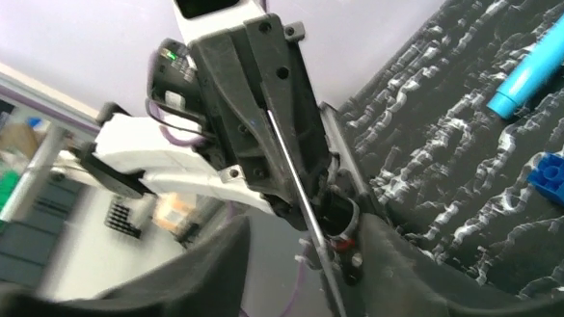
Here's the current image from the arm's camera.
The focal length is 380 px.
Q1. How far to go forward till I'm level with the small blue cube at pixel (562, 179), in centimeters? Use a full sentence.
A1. Looking down the gripper's axis, the fingertips are behind the small blue cube at pixel (562, 179) by 12.9 cm.

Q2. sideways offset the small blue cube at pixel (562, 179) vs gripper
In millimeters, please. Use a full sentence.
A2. The left-right offset of the small blue cube at pixel (562, 179) with respect to the end effector is 225 mm to the right.

